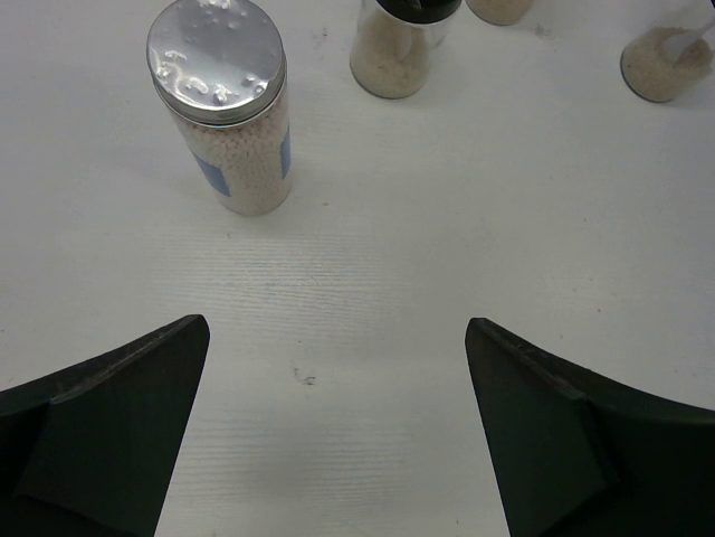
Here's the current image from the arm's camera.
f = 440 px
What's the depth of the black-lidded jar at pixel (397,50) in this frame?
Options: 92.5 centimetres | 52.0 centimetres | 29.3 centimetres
29.3 centimetres
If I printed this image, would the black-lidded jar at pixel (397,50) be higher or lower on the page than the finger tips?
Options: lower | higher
higher
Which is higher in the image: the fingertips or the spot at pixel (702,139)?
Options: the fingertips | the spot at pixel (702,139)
the spot at pixel (702,139)
